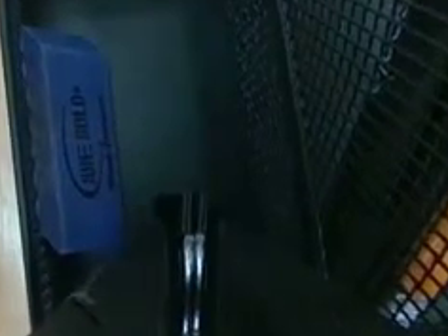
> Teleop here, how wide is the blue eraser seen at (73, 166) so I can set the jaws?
Close to 0.7 inches.
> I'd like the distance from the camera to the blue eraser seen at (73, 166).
It's roughly 5.1 inches from the lens.
